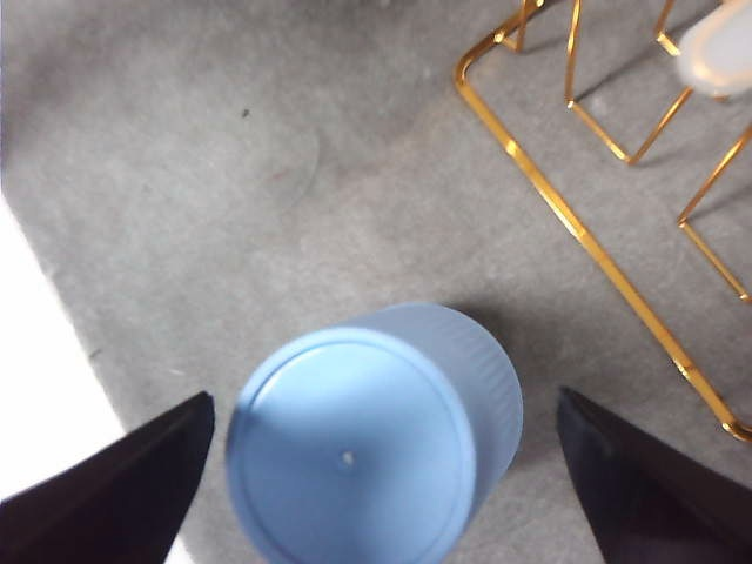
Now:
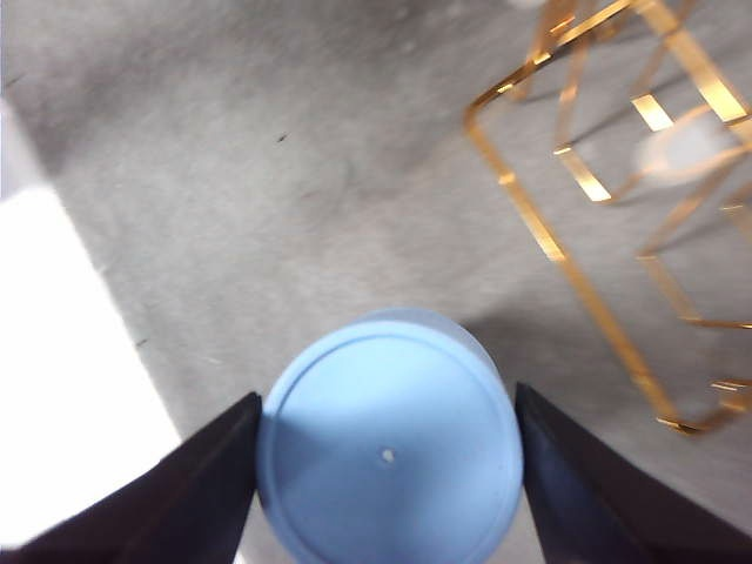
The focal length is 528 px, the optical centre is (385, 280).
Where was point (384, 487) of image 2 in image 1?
moved
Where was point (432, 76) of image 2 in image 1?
[416, 30]
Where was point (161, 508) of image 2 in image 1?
on the gripper
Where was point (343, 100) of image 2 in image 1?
[315, 65]
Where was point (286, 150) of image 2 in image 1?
[251, 126]
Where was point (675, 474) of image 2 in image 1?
hidden
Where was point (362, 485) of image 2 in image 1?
moved
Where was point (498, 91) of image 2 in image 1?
[493, 41]
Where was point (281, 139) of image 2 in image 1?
[245, 113]
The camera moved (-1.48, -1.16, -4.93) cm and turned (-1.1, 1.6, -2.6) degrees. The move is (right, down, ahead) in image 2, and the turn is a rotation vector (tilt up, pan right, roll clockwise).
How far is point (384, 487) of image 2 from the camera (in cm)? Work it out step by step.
In image 1: it moved, so can't triangulate
Depth ≈ 10.7 cm
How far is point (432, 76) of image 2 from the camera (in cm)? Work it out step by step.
In image 1: (416, 30)
Lens distortion: small
Corrected for the turn = (416, 30) rotated by (1.1, -1.6, 2.6) degrees = (413, 19)
Disparity in y = 19 - 76 = -57 px
Pixels from centre = 19 - 280 = -261 px
Depth = (focal length · move down - pixels from centre · move ahead) / disparity = (528 · (-1.16) - (-261) · (-4.93)) / (-57) = (-612.48 - 1286.73) / (-57) = -1899.21 / (-57) = 33.3 cm
